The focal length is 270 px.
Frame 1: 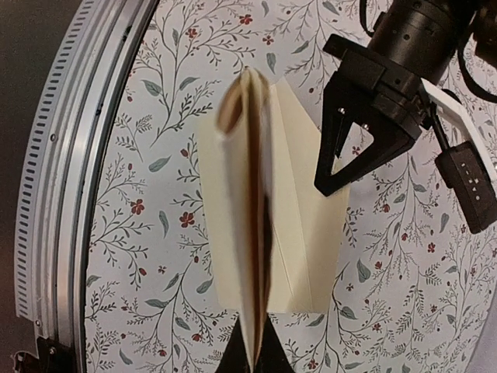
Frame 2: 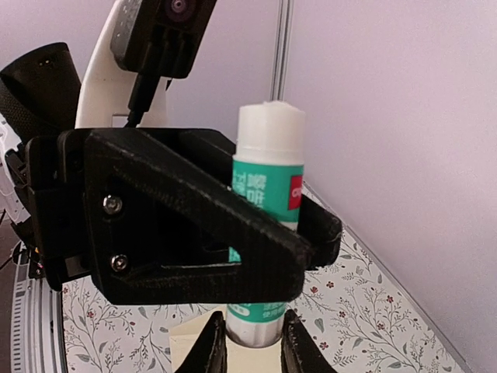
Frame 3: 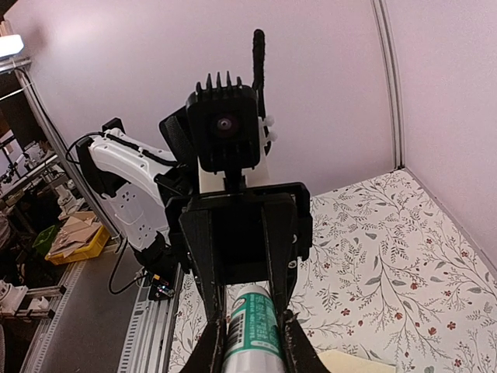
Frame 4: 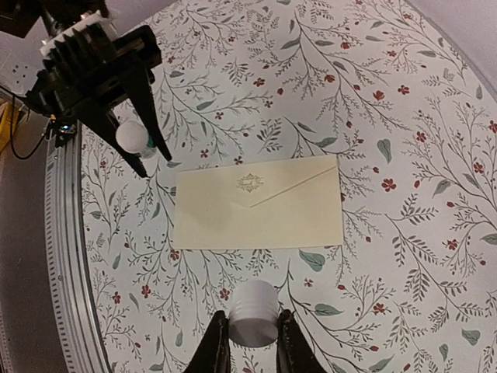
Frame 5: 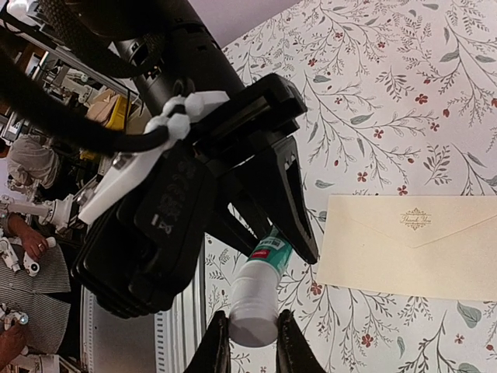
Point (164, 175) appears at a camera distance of 0.069 metres.
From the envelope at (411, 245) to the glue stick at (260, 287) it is 0.224 metres.
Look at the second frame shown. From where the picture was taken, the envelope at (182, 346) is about 0.404 metres away.
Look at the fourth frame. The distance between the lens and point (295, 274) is 0.287 metres.
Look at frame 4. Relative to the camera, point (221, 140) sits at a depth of 0.369 metres.
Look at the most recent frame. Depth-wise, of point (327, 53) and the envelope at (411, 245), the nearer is the envelope at (411, 245).
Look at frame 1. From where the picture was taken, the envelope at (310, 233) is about 0.201 metres away.
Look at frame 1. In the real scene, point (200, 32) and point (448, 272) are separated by 0.518 metres, point to point.
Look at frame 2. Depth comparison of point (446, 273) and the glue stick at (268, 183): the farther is point (446, 273).
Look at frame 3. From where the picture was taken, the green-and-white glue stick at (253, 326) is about 0.077 metres away.
